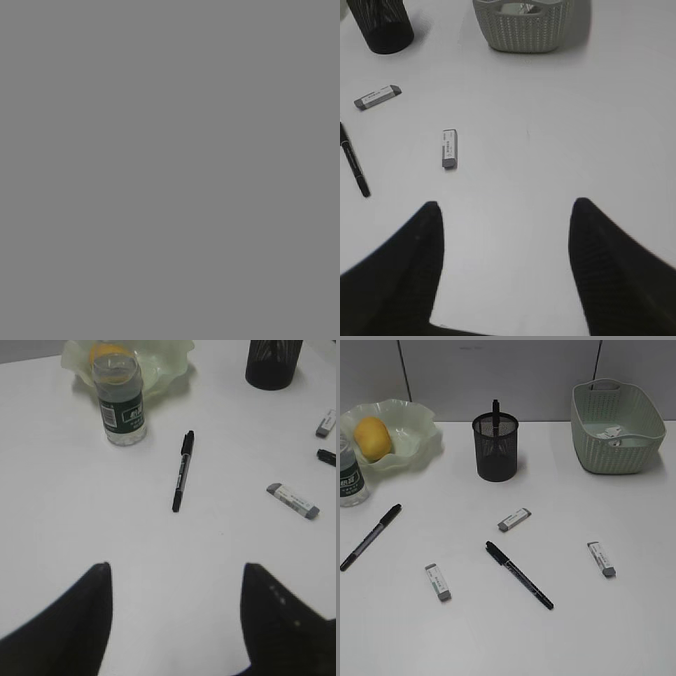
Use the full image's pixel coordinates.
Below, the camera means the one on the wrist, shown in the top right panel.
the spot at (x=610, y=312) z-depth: 8.4 cm
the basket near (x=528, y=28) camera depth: 47.0 cm
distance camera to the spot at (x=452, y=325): 32.1 cm
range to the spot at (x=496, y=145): 42.9 cm
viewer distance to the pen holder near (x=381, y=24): 51.5 cm
